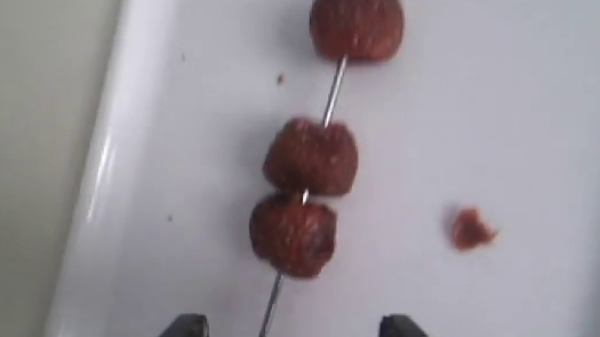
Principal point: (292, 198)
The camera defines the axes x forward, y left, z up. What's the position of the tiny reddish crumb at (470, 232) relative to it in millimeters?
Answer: [156, -49, -9]
